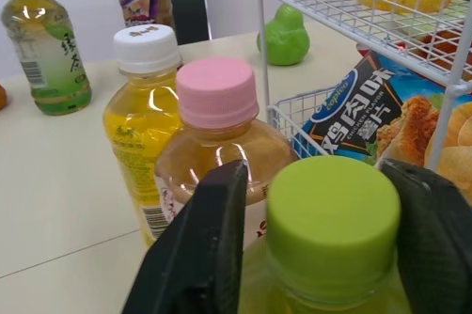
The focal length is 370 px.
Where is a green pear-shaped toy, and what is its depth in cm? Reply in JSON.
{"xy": [287, 39], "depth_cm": 50.6}
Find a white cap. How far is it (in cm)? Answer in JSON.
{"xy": [147, 46], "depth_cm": 17.3}
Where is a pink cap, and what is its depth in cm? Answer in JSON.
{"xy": [216, 86], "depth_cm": 12.9}
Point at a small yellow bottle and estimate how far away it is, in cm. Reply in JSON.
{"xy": [141, 117], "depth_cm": 18.2}
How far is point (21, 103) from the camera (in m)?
0.456
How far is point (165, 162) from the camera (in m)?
0.151
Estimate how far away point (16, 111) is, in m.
0.440
